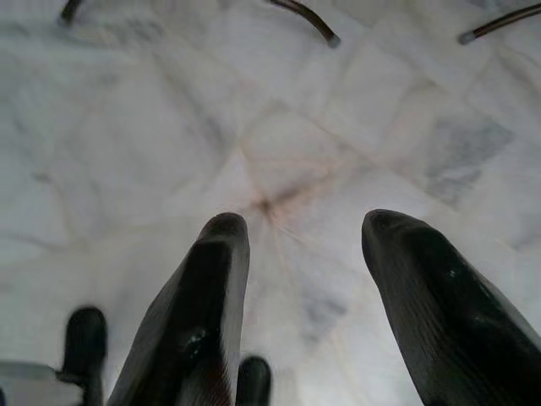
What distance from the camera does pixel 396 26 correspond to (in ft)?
2.78

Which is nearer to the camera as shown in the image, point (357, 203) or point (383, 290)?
point (383, 290)

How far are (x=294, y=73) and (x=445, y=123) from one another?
0.37 meters

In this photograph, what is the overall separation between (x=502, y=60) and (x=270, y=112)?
1.935 ft

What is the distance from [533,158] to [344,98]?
17.79 inches

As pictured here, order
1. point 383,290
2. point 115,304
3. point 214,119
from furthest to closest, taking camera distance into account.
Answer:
point 214,119 > point 115,304 > point 383,290

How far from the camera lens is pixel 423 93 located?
80.6cm

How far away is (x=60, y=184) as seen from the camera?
0.73m

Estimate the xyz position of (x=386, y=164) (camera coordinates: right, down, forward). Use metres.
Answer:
(0.252, -0.078, 0.741)

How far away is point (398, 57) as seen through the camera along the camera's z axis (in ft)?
2.71

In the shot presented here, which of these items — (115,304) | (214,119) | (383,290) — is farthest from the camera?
(214,119)

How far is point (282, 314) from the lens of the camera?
2.100 ft

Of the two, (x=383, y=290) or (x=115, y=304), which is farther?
(x=115, y=304)

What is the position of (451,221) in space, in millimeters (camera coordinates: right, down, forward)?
(375, 42, 707)

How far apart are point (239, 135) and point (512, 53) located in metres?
0.70

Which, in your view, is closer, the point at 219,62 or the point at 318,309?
the point at 318,309

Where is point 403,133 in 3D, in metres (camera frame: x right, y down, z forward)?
(0.302, -0.152, 0.774)

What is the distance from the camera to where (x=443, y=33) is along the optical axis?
84.7 centimetres

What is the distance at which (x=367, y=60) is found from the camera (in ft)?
2.70

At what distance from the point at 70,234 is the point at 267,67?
56.2cm

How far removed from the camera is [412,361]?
0.245 feet

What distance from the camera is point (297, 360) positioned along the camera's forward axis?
2.031 feet

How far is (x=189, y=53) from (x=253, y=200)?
0.40 meters
